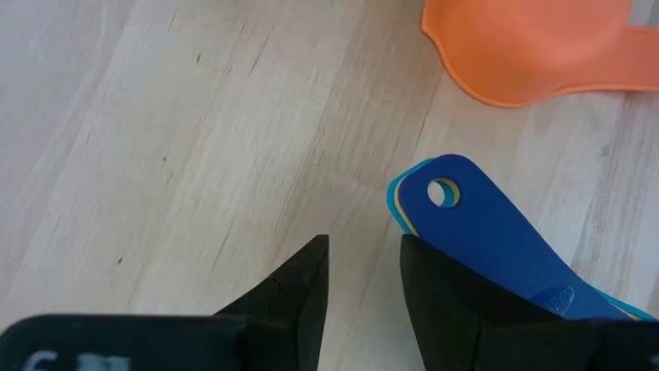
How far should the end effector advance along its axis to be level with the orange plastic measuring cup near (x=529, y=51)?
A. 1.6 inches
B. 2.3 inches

A

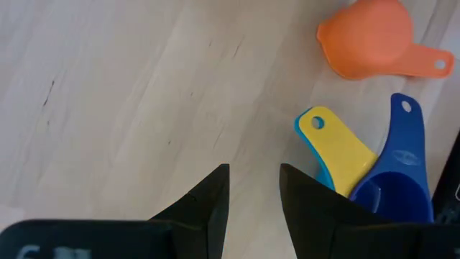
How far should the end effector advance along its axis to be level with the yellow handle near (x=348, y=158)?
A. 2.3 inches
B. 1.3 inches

A

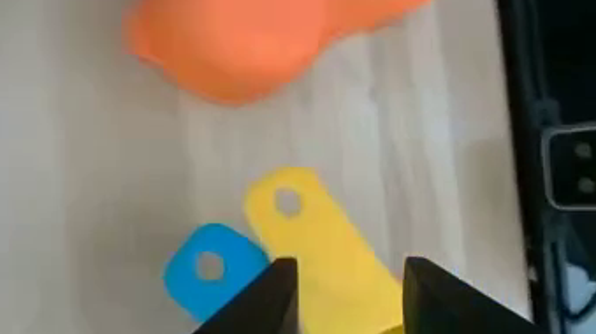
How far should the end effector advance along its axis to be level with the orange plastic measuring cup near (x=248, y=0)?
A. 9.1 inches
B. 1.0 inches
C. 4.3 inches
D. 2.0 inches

C

